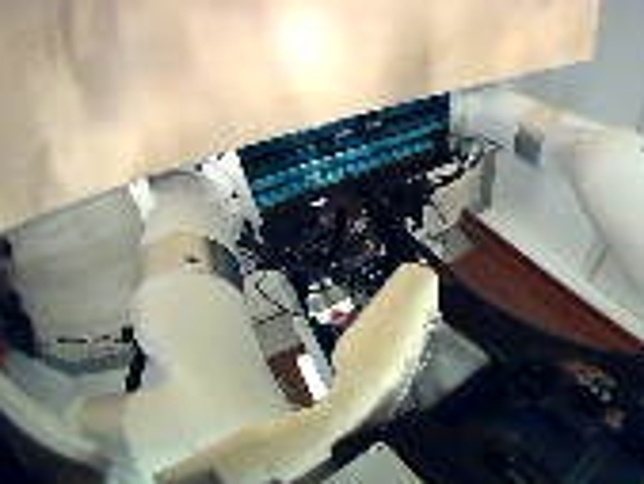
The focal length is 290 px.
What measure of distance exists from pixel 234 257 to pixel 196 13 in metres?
0.22

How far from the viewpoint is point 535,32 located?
0.934 feet

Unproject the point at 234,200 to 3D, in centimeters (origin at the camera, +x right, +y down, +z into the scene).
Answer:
(-10.9, -4.6, 37.1)

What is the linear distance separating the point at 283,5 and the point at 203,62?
0.296 ft

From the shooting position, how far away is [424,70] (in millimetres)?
290

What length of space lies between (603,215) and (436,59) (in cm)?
26.4

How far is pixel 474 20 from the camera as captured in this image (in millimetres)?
255

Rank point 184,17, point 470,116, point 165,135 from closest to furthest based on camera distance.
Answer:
point 184,17
point 165,135
point 470,116

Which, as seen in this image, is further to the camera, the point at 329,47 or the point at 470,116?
the point at 470,116

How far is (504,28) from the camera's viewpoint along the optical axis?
0.27 meters

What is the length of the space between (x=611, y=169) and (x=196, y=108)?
14.92 inches

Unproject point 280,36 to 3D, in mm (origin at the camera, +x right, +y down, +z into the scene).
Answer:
(-52, -182, 230)

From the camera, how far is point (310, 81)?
26.9 cm

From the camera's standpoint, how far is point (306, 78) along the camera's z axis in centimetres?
26.5

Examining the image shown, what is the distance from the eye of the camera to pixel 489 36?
27.5 cm

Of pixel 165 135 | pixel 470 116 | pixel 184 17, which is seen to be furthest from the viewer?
pixel 470 116

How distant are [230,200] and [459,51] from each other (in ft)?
1.15

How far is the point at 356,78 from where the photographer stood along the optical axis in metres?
0.28

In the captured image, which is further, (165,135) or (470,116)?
(470,116)

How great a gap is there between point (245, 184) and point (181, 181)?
3.19 inches

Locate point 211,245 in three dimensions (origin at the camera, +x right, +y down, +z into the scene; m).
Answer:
(-0.095, 0.008, 0.263)

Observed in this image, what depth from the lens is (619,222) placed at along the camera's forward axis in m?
0.15

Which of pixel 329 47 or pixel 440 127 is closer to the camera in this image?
pixel 329 47
